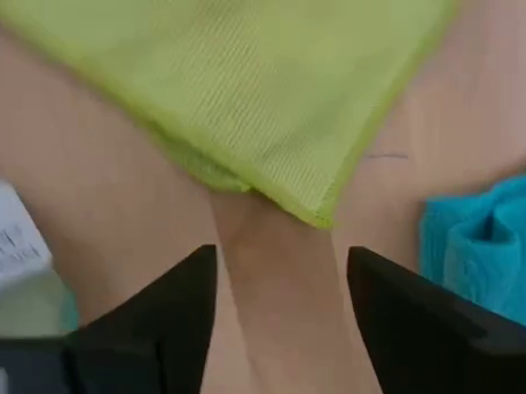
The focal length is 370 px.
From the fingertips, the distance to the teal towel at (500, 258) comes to 9.7cm.
